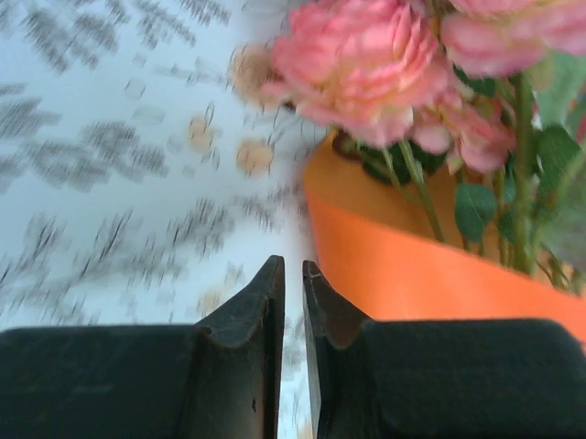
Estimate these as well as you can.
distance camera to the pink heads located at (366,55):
13 centimeters
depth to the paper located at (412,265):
16 centimeters
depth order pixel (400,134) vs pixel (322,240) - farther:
pixel (322,240)
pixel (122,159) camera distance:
14 centimeters
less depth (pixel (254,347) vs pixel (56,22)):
pixel (254,347)
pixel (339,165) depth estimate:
18 centimeters
